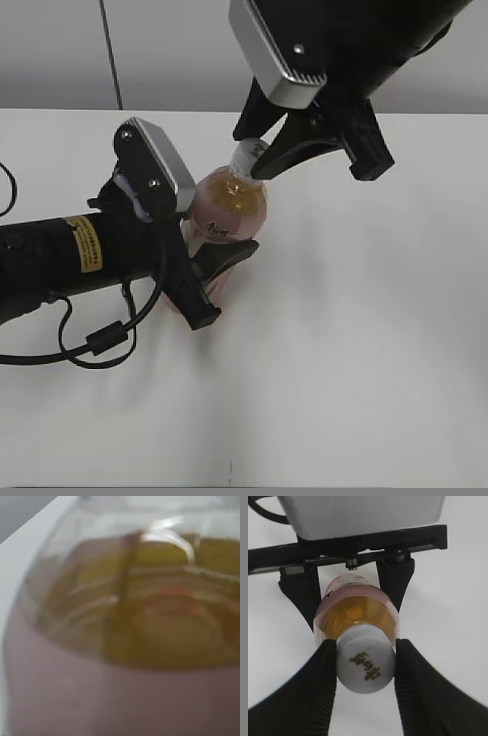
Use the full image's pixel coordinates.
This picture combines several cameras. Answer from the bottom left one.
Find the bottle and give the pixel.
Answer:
(164,690)

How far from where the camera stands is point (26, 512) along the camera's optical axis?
0.610 meters

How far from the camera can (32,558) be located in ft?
1.561

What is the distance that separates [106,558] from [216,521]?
0.118 metres

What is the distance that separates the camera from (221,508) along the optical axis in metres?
0.422

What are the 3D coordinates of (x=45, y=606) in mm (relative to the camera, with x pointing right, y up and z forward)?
(-70, 10, 389)

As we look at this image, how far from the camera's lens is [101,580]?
0.390 metres

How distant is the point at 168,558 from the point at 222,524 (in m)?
0.071

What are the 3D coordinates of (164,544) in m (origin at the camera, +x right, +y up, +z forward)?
(0.045, 0.071, 0.402)

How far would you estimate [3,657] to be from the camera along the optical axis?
0.360 m

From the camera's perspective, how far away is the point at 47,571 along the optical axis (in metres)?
0.433

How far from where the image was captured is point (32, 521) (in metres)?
0.555

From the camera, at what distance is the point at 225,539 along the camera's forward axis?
1.257 ft

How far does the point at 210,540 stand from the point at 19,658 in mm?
208
